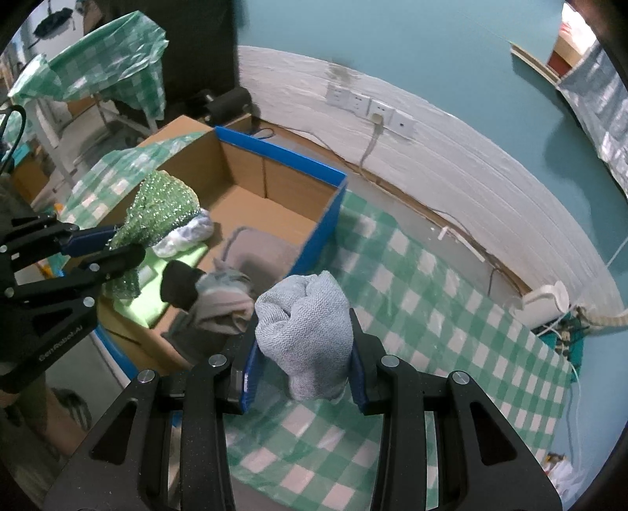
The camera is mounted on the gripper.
From where the picture was taken, the surface at x=358, y=138 is about 83.2 centimeters away.
The distance between the lens and the surface at x=185, y=235 is 29.9 centimeters.
Measured from the camera, the surface at x=479, y=145 is 53.9 centimeters away.
Relative to the camera, the surface at x=290, y=125 sits at a depth of 98.6 centimeters.
The surface at x=405, y=157 lies at a distance from the surface at x=358, y=138 of about 19.6 centimeters.
The photo places the surface at x=405, y=157 at a depth of 76.3 centimeters.
The distance from the camera to the surface at x=336, y=218 is 33.3 centimeters.
In the real scene, the surface at x=245, y=269 and the surface at x=336, y=218 are separated by 14.1 centimeters, point to point.
